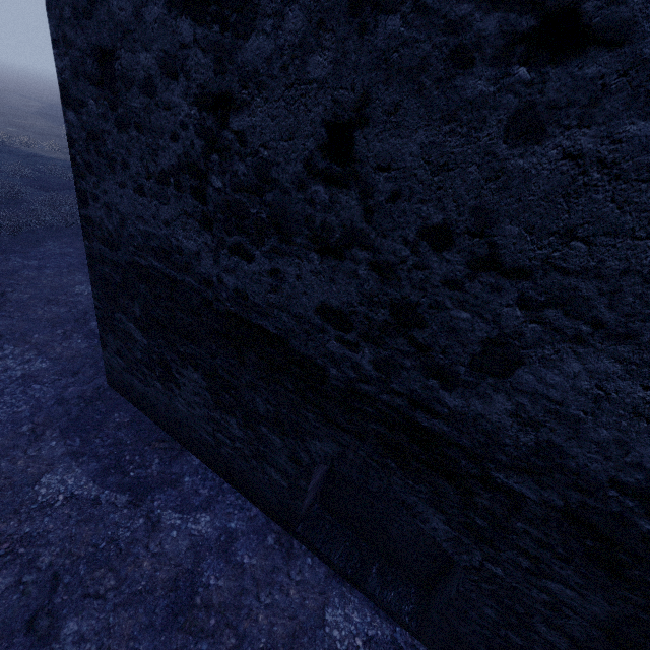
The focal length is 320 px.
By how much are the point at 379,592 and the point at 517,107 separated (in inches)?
158

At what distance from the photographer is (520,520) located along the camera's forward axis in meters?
2.02

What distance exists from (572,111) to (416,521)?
266 cm

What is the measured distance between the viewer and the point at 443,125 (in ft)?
4.88

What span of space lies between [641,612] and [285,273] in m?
2.90

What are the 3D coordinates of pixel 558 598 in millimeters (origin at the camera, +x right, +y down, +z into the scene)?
(1497, 1758, 2088)

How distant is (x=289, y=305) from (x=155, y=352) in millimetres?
2197

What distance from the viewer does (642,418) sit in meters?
1.50

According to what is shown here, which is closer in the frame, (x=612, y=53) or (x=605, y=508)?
(x=612, y=53)

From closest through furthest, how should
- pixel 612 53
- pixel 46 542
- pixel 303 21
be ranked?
pixel 612 53 → pixel 303 21 → pixel 46 542

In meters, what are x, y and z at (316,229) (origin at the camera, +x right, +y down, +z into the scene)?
(-0.05, -0.60, 2.03)

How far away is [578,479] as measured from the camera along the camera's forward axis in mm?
1749

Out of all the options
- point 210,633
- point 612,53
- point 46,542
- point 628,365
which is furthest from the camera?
point 46,542

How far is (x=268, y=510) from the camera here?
3674mm

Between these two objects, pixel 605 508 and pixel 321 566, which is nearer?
pixel 605 508

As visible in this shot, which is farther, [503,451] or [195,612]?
[195,612]

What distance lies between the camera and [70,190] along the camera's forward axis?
487 inches

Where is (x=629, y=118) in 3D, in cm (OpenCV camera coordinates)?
(111, -75, 118)

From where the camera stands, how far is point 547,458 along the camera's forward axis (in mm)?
1794

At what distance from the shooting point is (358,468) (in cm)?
264

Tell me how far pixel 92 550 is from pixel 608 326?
4.44 m

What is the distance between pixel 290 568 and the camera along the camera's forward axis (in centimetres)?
335

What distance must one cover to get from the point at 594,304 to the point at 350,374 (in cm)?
141
